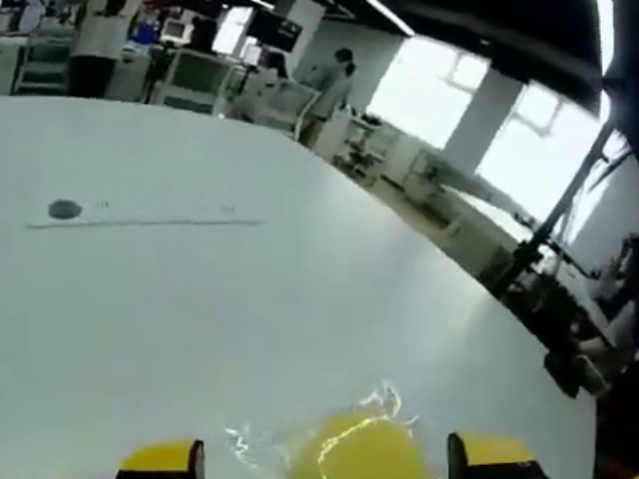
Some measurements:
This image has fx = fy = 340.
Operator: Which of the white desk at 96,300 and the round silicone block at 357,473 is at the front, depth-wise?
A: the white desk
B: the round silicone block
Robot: B
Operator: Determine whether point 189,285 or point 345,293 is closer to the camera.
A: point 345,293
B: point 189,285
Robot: B
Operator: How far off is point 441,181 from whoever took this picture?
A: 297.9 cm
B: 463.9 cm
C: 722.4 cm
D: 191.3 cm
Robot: B
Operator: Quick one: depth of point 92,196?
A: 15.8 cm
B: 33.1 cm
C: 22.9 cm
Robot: B
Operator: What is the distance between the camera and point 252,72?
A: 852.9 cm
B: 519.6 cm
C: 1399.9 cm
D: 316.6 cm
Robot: D
